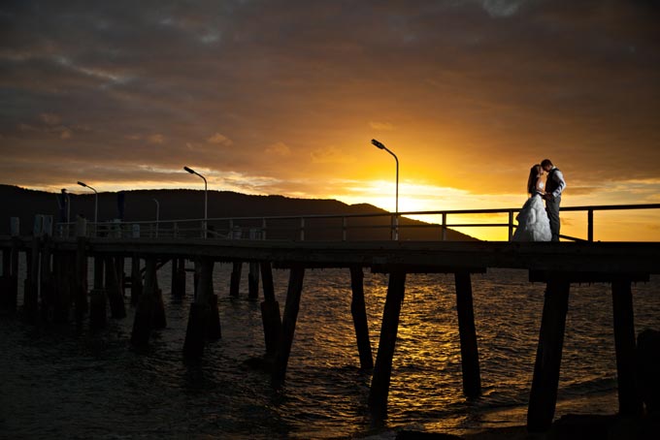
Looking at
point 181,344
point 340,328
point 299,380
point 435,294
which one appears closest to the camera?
point 299,380

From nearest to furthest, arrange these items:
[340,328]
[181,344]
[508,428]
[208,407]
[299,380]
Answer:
1. [508,428]
2. [208,407]
3. [299,380]
4. [181,344]
5. [340,328]

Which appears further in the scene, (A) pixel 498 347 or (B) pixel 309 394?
(A) pixel 498 347

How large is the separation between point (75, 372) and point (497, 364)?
15.2m

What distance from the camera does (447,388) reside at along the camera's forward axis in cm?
2061

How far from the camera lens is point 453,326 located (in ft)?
132

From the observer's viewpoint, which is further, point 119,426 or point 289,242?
point 289,242

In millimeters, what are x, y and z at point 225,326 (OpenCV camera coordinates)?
(-5472, 5574, 35469)

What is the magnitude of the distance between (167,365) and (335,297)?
38.9 metres

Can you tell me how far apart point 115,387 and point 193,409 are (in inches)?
161

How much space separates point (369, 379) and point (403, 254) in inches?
269

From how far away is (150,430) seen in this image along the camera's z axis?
1575cm

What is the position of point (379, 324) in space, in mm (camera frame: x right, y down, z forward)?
(3010, 6282, 40719)

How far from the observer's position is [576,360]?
1072 inches

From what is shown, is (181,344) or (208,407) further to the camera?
(181,344)

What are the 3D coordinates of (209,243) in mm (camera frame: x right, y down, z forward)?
(-4355, 857, 24375)

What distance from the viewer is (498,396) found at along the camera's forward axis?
19141 mm

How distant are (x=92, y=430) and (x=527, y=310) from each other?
41995 mm

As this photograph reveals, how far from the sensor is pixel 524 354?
28.4 meters

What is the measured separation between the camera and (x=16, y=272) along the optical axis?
41844mm

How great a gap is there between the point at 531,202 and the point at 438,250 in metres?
2.63

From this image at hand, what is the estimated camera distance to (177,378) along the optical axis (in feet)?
70.6

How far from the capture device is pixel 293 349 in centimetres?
2792
